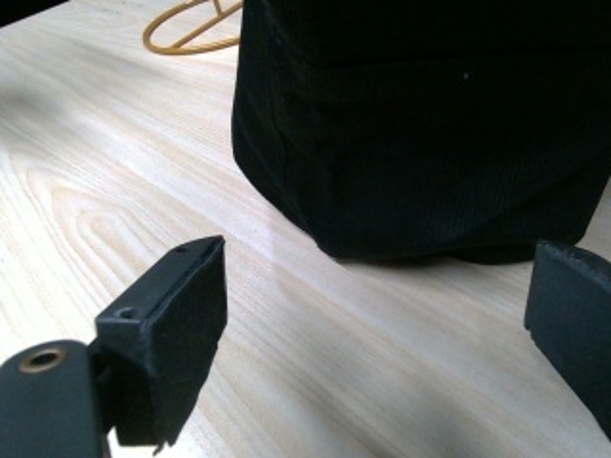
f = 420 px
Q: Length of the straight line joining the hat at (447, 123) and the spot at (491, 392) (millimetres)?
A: 82
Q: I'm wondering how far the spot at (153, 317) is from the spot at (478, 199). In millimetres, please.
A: 108
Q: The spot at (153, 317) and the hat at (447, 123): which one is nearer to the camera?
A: spot at (153, 317)
